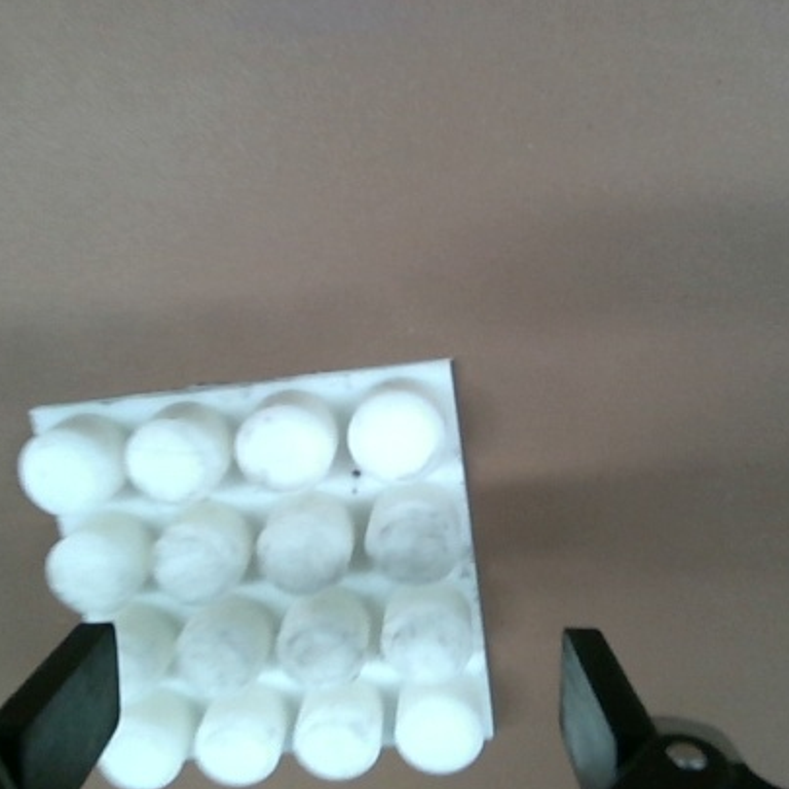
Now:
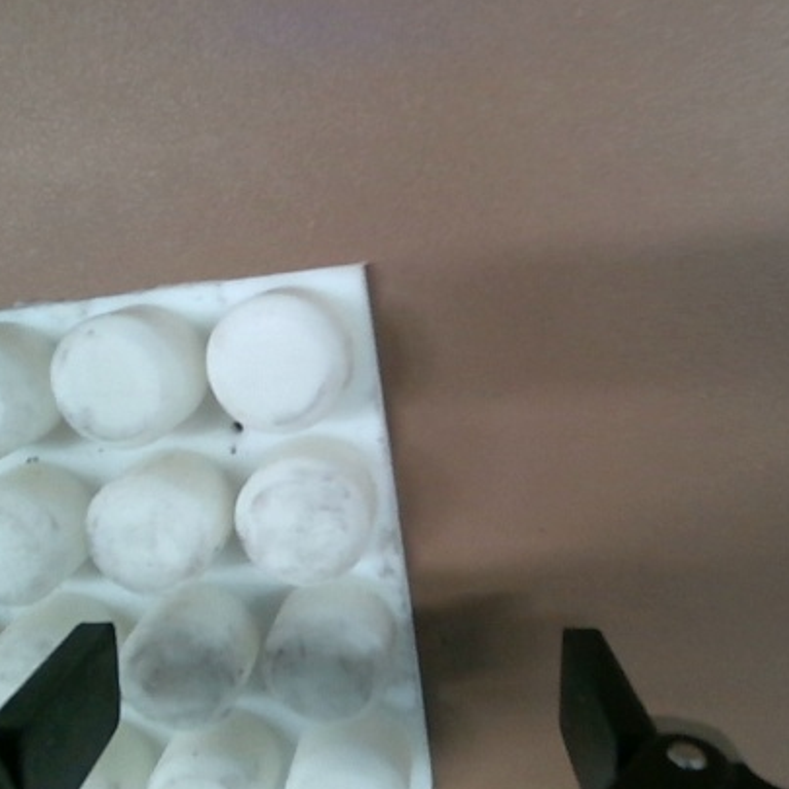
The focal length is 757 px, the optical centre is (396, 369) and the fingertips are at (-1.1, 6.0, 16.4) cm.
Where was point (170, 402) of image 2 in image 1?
[322, 464]
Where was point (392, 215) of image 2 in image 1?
[470, 324]
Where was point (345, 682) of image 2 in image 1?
[442, 654]
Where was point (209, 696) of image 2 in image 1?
[344, 666]
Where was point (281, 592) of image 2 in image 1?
[397, 593]
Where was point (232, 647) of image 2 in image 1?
[360, 631]
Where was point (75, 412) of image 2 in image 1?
[255, 472]
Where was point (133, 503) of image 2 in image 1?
[295, 534]
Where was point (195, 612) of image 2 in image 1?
[333, 607]
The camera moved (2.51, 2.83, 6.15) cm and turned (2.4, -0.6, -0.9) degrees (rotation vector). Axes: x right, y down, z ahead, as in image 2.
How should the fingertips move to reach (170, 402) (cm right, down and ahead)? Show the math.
Match in image 1: (322, 464)
Lens distortion: small
Without the rotation = (322, 464) rotated by (-2.4, 0.6, 0.9) degrees = (328, 495)
Disparity in x = 328 - 170 = 158 px
Pixels from centre = 328 - 396 = -68 px
Depth = (focal length * move right - pixels from centre * move ahead) / disparity = (757 * 2.51 - (-68) * 6.15) / 158 = (1900.07 - (-418.2)) / 158 = 2318.27 / 158 = 14.7 cm
Right of the camera = (x - centre x) * depth / focal length = (170 - 396) * 14.7 / 757 = -4.4 cm
Down from the camera = (y - centre y) * depth / focal length = (402 - 369) * 14.7 / 757 = 0.6 cm
From the fingertips = (right, down, depth) - fingertips = (-4.4, 0.6, 14.7) - (-1.1, 6.0, 16.4) = (-3.3, -5.4, -1.7) cm
Between the fingers? no
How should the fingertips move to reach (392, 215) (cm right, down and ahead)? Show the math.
Match in image 1: (470, 324)
Lens distortion: small
Without the rotation = (470, 324) rotated by (-2.4, 0.6, 0.9) degrees = (478, 357)
Disparity in y = 357 - 215 = 142 px
Pixels from centre = 357 - 369 = -12 px
Depth = (focal length * move down - pixels from centre * move ahead) / disparity = (757 * 2.83 - (-12) * 6.15) / 142 = (2142.31 - (-73.8)) / 142 = 2216.11 / 142 = 15.6 cm
Right of the camera = (x - centre x) * depth / focal length = (392 - 396) * 15.6 / 757 = -0.1 cm
Down from the camera = (y - centre y) * depth / focal length = (215 - 369) * 15.6 / 757 = -3.2 cm
From the fingertips = (right, down, depth) - fingertips = (-0.1, -3.2, 15.6) - (-1.1, 6.0, 16.4) = (1.0, -9.2, -0.8) cm
Between the fingers? no
